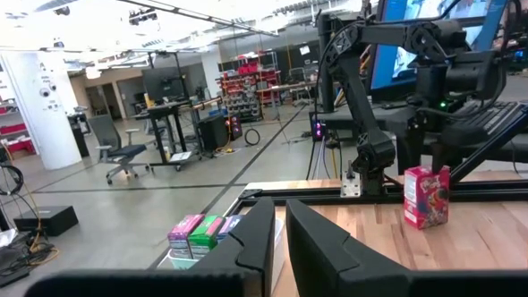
(1) Should the camera swing right or left to bring the purple Raisin Bran box at x=183, y=228 toward the centre of the view? Answer in JSON.
Solution: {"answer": "left"}
(2) If the camera had to face away from the purple Raisin Bran box at x=183, y=228, which way would it rotate, right or left? Answer in JSON.
Solution: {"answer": "right"}
